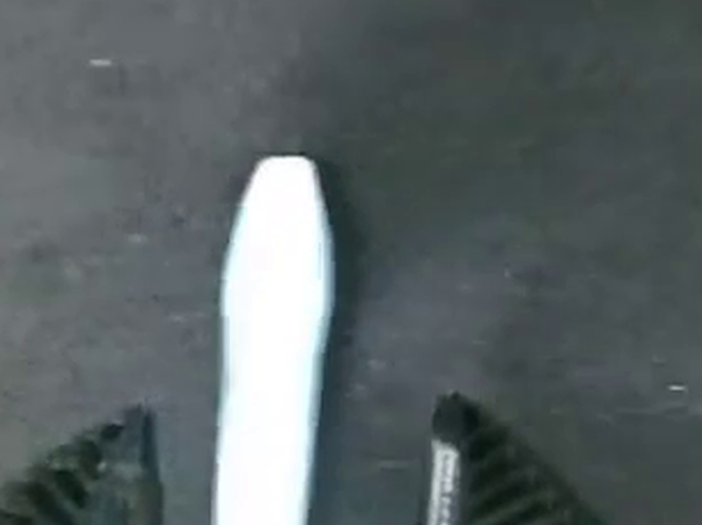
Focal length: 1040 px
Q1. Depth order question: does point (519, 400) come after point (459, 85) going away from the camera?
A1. Yes

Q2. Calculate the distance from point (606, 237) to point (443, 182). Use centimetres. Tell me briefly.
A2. About 2.0 cm.

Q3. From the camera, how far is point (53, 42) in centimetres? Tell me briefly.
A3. Maybe 11.3 cm.

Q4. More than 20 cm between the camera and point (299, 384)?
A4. No

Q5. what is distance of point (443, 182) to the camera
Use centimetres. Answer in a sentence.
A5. The depth is 12.2 cm.

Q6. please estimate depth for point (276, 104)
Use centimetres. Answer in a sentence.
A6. I'd estimate 11.7 cm.

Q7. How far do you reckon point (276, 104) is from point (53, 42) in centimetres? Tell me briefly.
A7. About 2.5 cm.

